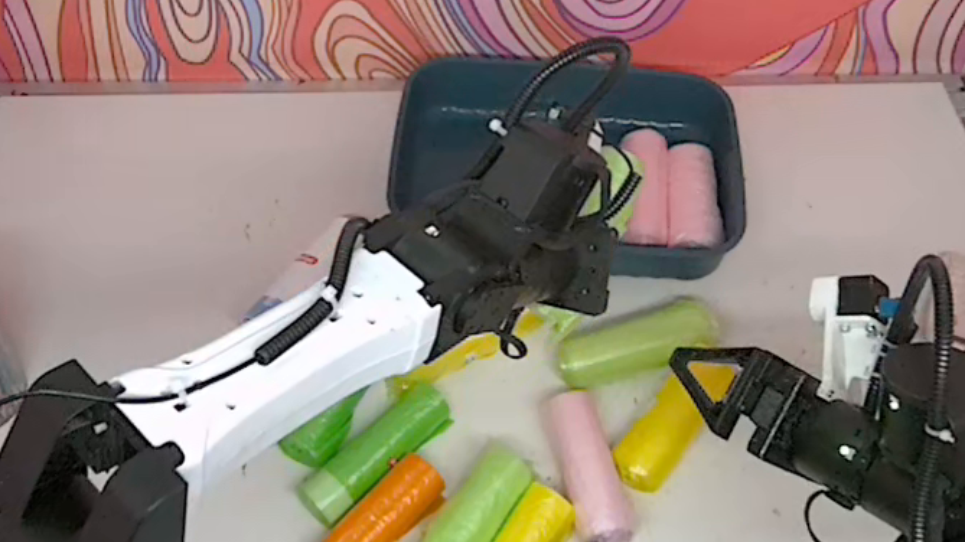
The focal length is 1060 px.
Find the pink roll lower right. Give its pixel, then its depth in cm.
(693, 211), 106.6 cm
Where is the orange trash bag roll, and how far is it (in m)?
(408, 493), 0.877 m
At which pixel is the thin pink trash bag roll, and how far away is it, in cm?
(583, 441), 90.5 cm
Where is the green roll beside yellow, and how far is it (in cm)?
(482, 502), 86.8 cm
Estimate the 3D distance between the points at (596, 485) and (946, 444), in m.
0.341
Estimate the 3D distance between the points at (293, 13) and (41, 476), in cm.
78.2
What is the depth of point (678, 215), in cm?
106.1
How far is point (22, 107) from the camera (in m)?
1.231
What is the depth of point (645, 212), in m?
1.056
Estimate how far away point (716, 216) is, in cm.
106.1
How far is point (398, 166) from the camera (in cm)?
105.5
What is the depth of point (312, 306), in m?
0.545
